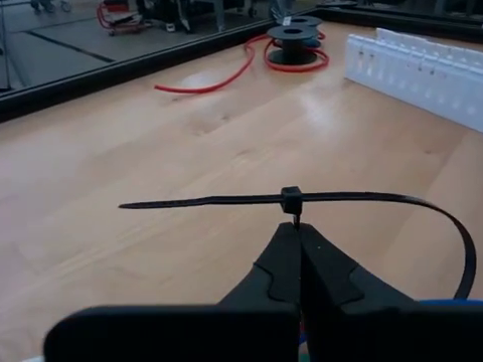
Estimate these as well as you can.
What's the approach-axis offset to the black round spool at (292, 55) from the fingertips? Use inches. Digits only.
14
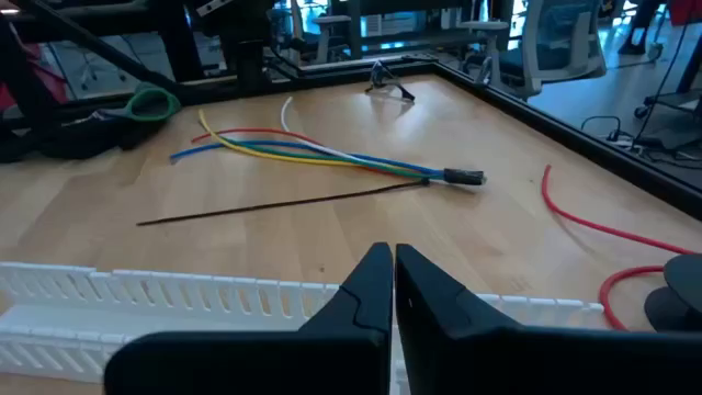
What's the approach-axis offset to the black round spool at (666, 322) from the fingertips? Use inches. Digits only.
4
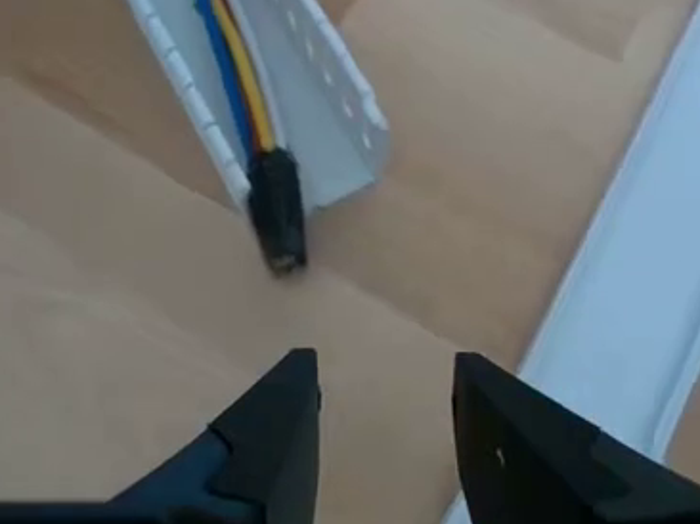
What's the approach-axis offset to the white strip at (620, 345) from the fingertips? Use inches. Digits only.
4
